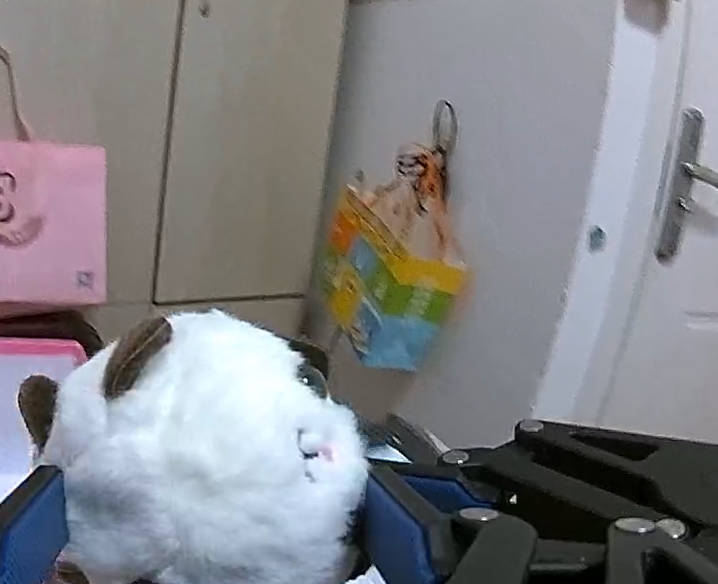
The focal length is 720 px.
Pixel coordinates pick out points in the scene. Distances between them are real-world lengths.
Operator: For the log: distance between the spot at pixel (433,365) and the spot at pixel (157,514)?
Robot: 107.5 centimeters
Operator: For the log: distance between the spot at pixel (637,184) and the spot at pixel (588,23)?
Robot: 22.7 centimeters
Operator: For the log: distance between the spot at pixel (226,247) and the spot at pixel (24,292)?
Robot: 45.6 centimeters
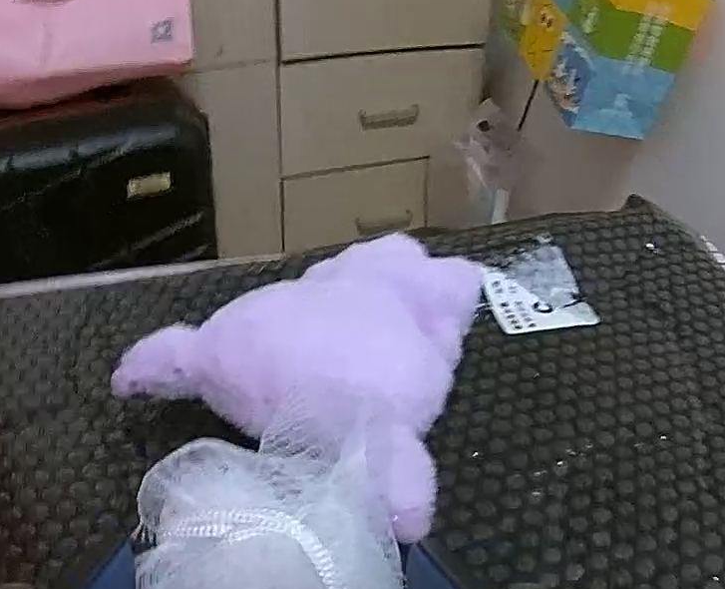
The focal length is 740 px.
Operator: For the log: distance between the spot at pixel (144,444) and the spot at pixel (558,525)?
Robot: 12.8 centimeters
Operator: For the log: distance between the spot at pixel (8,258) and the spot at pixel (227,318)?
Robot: 64.1 centimeters
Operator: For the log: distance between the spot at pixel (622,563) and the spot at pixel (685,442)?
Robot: 5.9 centimeters
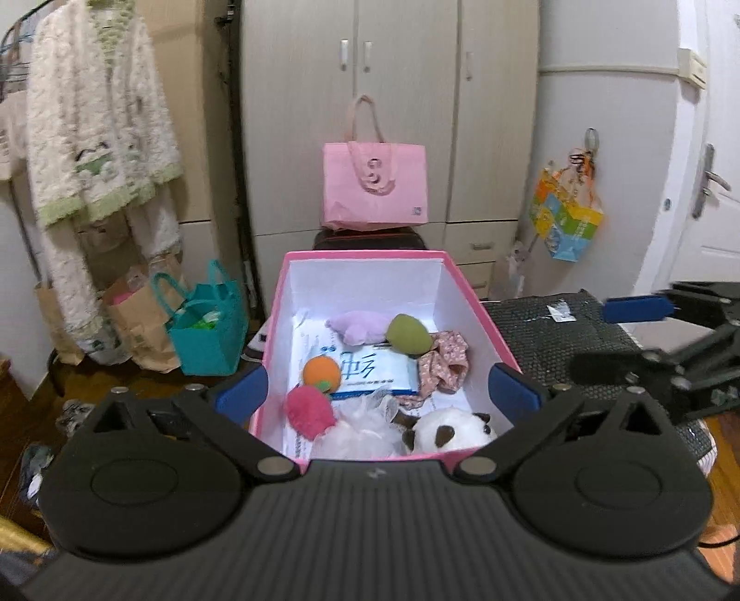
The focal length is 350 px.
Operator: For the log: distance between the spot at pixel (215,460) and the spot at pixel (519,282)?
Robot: 138.6 centimeters
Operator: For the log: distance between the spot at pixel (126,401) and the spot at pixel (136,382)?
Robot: 139.3 centimeters
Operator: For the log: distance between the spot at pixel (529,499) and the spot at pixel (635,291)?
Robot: 101.0 centimeters
